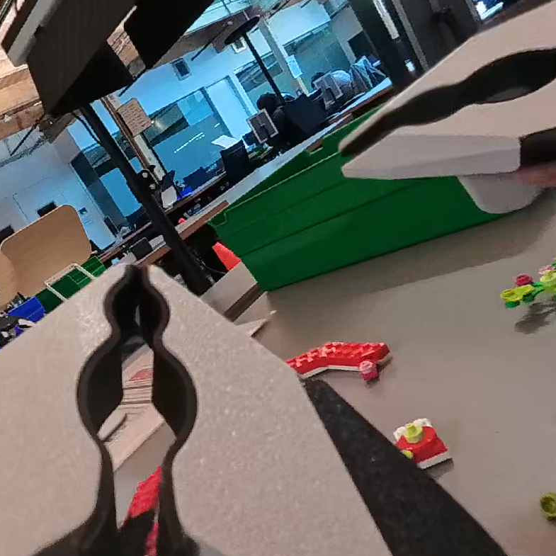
Q: Estimate how far from the lens the surface at (203,422) is. Use m. A rough figure will do. Number only.
A: 0.09
Q: Distance of the surface at (484,499) relative to the green bin at (335,222)? Use m. A rough figure will do. Number only.
A: 0.36
Q: Tell me how far it is between the surface at (455,292) and the surface at (338,183). Use m. A rough figure will do. Number only.
A: 0.17
Q: What's the depth to the green bin at (335,222)? Use m. A rough figure will do. Number only.
A: 0.56
Q: So how far is the surface at (18,35) from the surface at (203,422)? Use m. A rough figure will do. Number only.
A: 0.71
Q: How long would a straight line from the surface at (161,327) to the surface at (222,422) be? Use m. A rough figure will do. Number only.
A: 0.03
Q: Range to the surface at (18,35)? Use m. A rough figure will do. Number only.
A: 0.65
